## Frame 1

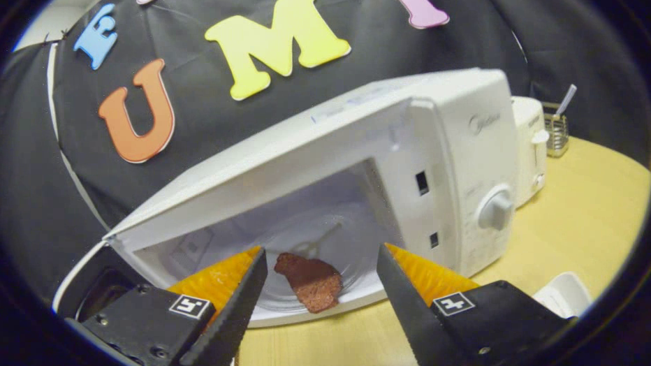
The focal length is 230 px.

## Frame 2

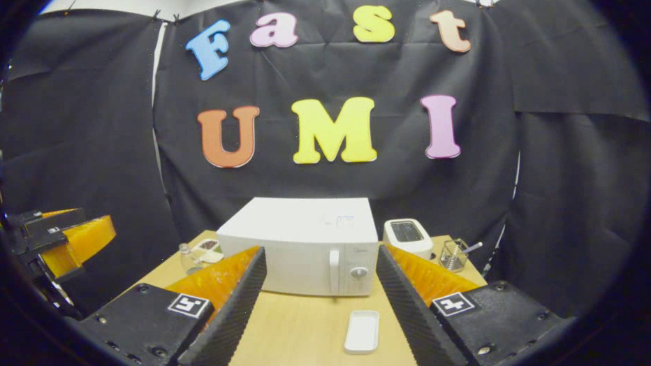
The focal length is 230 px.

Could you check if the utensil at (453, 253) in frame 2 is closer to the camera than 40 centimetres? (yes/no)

no

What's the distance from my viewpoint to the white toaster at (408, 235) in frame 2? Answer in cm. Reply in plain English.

About 64.7 centimetres from the camera.

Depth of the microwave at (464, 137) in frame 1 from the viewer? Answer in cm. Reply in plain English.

It's roughly 12.2 centimetres from the lens.

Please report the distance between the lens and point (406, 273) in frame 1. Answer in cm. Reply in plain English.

Close to 10.6 centimetres.

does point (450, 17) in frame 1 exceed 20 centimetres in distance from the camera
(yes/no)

yes

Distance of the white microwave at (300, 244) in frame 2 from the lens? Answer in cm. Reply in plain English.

50.6 centimetres.

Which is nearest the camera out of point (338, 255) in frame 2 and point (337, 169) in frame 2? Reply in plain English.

Point (338, 255) in frame 2 is closer to the camera.

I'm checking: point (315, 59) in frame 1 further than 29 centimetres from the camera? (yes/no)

yes

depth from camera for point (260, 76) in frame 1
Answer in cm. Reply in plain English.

It's 51.4 centimetres away.

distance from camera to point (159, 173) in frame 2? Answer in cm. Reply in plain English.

93.5 centimetres or so.

